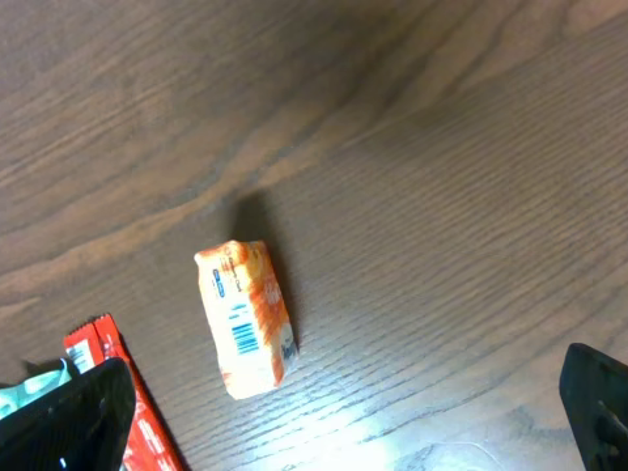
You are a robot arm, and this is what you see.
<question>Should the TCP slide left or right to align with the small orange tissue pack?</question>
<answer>Left</answer>
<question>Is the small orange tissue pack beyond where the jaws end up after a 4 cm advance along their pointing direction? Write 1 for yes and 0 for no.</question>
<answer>1</answer>
